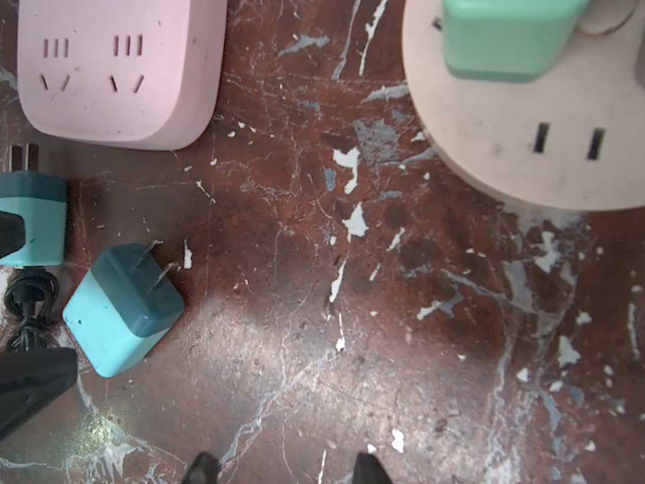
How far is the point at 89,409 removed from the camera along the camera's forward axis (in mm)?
217

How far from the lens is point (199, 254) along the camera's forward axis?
19.0cm

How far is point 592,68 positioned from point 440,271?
73 mm

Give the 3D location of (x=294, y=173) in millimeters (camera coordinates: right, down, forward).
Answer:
(-13, -27, 173)

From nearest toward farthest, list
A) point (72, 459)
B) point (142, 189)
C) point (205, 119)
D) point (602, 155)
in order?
point (602, 155)
point (205, 119)
point (142, 189)
point (72, 459)

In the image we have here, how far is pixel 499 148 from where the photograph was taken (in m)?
0.124

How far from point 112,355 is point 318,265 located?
10.0 centimetres

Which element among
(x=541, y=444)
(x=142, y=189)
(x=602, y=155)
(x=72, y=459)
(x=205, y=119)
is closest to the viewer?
(x=602, y=155)

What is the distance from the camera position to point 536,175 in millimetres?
122

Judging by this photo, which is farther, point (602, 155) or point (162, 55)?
point (162, 55)

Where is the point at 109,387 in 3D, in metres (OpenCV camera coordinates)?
(-0.117, 0.074, 0.212)

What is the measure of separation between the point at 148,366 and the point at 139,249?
0.189 ft

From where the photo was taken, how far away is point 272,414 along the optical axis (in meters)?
0.183

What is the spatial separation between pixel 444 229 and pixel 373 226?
1.03 inches

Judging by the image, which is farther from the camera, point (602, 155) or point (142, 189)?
point (142, 189)

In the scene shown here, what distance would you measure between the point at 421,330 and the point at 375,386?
0.095ft

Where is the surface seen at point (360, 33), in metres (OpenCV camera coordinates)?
(0.014, -0.076, 0.162)

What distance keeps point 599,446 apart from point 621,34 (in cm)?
12.0

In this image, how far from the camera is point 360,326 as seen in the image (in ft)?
0.554

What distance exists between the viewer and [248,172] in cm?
18.0

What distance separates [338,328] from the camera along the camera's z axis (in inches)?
6.76

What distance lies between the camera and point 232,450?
190 millimetres

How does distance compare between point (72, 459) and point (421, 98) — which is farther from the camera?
point (72, 459)
